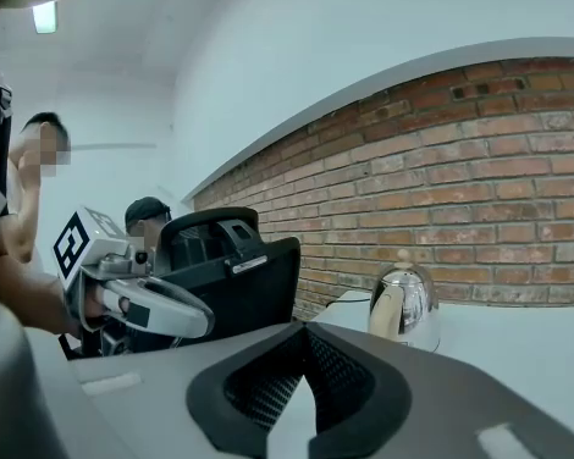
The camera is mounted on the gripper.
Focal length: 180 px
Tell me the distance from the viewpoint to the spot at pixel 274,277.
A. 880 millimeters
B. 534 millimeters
B. 534 millimeters
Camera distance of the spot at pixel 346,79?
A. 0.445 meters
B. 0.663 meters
A. 0.445 meters
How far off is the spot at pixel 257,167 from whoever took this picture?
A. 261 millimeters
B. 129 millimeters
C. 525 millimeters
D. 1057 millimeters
D. 1057 millimeters
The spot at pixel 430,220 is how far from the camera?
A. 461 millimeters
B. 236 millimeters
A. 461 millimeters
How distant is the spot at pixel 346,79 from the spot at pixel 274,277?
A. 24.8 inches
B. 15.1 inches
A. 24.8 inches
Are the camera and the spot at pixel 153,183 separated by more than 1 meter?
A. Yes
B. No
A. Yes
